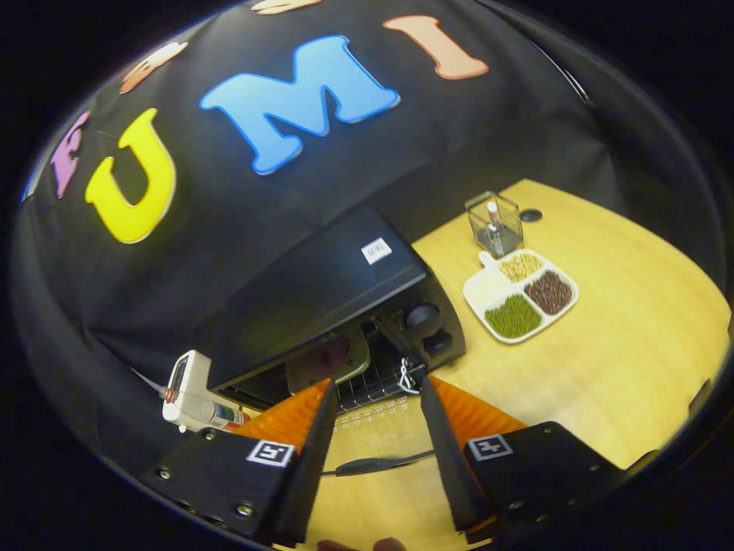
**Seen from the camera, which is farther off, the spot at pixel (547, 298) or the spot at pixel (524, 431)?**
spot at pixel (547, 298)

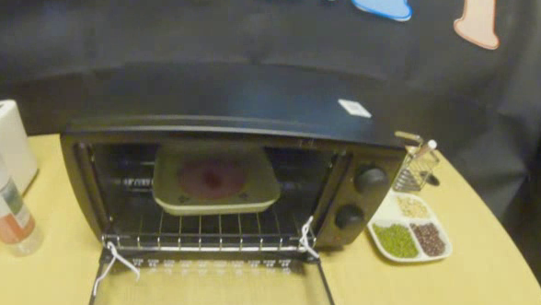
**Seen from the camera, which is farther off, the spot at pixel (486, 241) or the spot at pixel (277, 217)?**
spot at pixel (486, 241)

